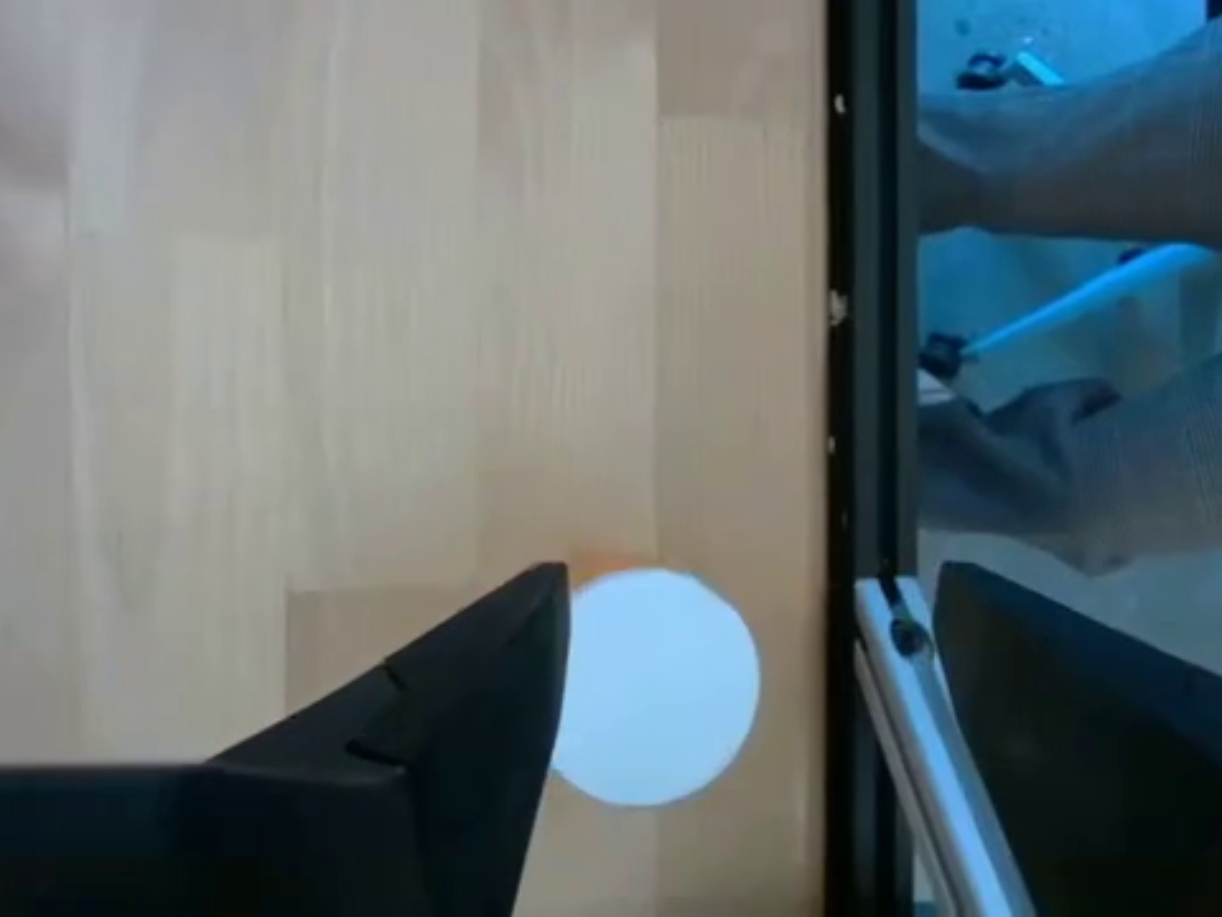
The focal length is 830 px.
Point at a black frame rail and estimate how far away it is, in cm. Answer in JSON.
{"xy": [874, 250], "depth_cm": 23.7}
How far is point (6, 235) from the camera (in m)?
0.189
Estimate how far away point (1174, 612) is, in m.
1.160
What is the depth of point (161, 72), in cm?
19.6
